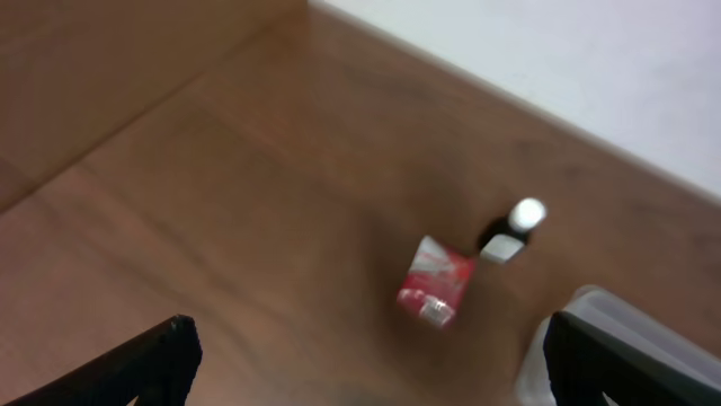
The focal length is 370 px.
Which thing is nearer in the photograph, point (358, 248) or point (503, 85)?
point (358, 248)

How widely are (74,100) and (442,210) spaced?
1.750ft

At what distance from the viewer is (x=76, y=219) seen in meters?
0.476

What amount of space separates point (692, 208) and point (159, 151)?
82.1 cm

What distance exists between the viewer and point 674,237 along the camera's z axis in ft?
1.759

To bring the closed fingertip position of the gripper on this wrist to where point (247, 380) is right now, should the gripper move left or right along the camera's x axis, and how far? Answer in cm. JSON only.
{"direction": "left", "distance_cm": 12.6}

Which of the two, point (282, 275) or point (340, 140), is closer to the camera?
point (282, 275)

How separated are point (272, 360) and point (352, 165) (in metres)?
0.289

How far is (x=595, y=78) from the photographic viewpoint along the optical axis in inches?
21.84

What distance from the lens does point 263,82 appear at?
62.8 cm

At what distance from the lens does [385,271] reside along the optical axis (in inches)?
18.72

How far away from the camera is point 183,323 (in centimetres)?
8.9

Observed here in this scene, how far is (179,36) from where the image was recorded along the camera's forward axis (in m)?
0.567

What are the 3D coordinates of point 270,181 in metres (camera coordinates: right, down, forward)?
(-0.134, -0.033, 0.530)

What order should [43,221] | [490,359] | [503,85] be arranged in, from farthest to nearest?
[503,85] > [43,221] > [490,359]

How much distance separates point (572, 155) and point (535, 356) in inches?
13.48

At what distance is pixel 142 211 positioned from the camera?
1.604ft

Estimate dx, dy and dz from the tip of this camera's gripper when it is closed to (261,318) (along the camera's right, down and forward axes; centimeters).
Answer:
(-11.9, 10.3, 33.8)

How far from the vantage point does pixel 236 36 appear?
65.8 cm

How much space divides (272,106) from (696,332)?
2.230 feet

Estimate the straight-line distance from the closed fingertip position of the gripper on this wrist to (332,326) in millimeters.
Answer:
360

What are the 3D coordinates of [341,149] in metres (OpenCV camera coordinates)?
(-0.033, -0.084, 0.570)

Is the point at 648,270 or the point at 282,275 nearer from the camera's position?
the point at 282,275

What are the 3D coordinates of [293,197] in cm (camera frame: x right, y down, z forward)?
(-9.9, -0.8, 51.9)

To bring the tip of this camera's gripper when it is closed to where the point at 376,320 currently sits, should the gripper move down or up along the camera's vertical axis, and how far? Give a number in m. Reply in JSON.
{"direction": "down", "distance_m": 0.108}

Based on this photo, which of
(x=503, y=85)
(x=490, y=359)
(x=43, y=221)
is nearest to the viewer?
(x=490, y=359)

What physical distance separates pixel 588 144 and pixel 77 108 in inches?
31.15
